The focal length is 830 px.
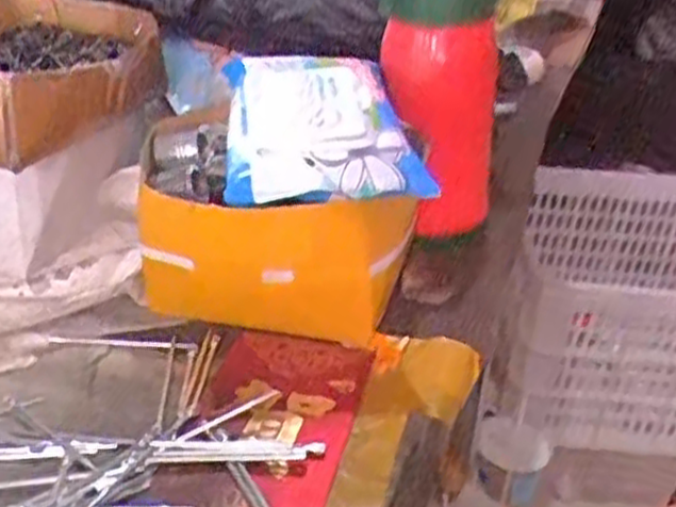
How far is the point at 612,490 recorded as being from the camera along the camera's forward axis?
52.71 inches

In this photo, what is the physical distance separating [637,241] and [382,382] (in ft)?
4.051

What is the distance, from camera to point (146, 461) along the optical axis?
41.8 cm

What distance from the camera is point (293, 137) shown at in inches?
18.26

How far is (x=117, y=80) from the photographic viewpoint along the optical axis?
0.546 meters

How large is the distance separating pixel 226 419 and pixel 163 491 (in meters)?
0.051

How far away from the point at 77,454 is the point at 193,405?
6.6cm

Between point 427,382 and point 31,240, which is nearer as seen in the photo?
point 427,382

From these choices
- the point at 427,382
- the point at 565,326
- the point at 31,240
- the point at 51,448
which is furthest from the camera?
the point at 565,326

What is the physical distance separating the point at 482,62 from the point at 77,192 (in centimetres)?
29.5

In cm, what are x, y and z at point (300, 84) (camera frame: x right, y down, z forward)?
(-2.3, -10.4, 51.4)

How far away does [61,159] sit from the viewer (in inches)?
21.72

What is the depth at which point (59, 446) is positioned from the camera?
0.431 meters

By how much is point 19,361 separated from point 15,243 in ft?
0.353

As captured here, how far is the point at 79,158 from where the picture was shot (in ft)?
1.855

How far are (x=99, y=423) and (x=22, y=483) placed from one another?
0.054 m

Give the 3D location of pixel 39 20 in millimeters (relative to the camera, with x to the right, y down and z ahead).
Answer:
(-234, -183, 642)

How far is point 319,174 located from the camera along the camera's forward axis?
0.449 meters

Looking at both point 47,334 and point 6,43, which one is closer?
point 47,334

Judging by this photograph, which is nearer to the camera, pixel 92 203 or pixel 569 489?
pixel 92 203

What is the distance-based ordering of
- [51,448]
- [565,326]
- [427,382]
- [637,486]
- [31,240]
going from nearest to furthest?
[51,448], [427,382], [31,240], [565,326], [637,486]

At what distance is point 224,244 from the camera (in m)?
0.483

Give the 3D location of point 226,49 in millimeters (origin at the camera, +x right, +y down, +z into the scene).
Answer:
(-91, -166, 675)
